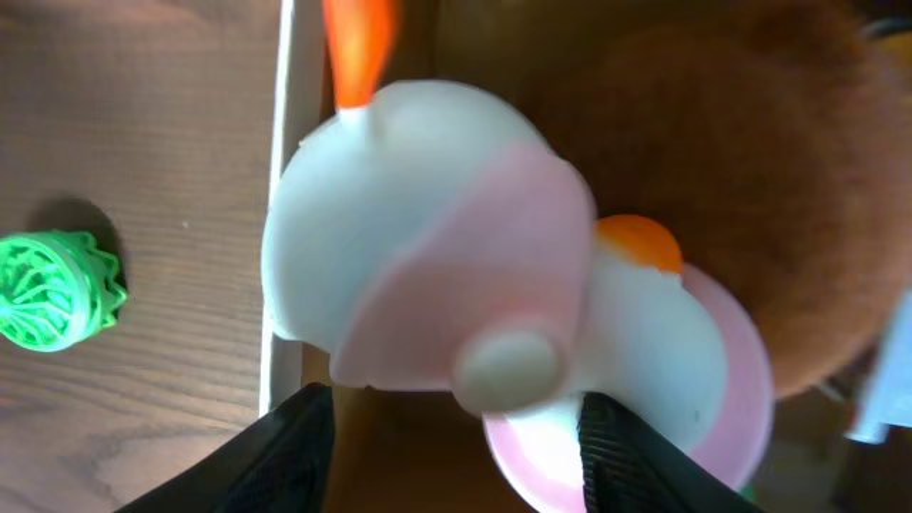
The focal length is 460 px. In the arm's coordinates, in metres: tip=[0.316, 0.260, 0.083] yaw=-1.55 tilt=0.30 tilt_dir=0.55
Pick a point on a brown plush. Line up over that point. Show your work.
Brown plush: at (686, 141)
Where the gripper would land: (489, 303)
Offset right in the image ≈ 0.064 m
Offset up in the image ≈ 0.062 m
Image right, in the arm's axes = (cos(yaw), sin(yaw)) = (cos(-1.55), sin(-1.55)) = (0.021, -1.000)
Image up, in the arm's axes = (-sin(yaw), cos(yaw)) = (1.000, 0.021)
Move = offset right · image right + offset up · image up = 0.064 · (0.021, -1.000) + 0.062 · (1.000, 0.021) = (0.063, -0.063) m
New position = tip + move = (0.316, 0.260) + (0.063, -0.063) = (0.379, 0.197) m
Distance to move = √(0.063² + (-0.063)²) = 0.089 m
Already lined up (within 0.02 m)? 0.089 ≥ 0.02, so no
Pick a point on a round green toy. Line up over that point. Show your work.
Round green toy: at (61, 292)
Where the gripper would land: (489, 303)
Offset right in the image ≈ -0.176 m
Offset up in the image ≈ 0.003 m
Image right, in the arm's axes = (cos(yaw), sin(yaw)) = (cos(-1.55), sin(-1.55)) = (0.021, -1.000)
Image up, in the arm's axes = (-sin(yaw), cos(yaw)) = (1.000, 0.021)
Move = offset right · image right + offset up · image up = -0.176 · (0.021, -1.000) + 0.003 · (1.000, 0.021) = (-0.001, 0.176) m
New position = tip + move = (0.316, 0.260) + (-0.001, 0.176) = (0.315, 0.436) m
Distance to move = √((-0.001)² + 0.176²) = 0.176 m
Already lined up (within 0.02 m)? 0.176 ≥ 0.02, so no
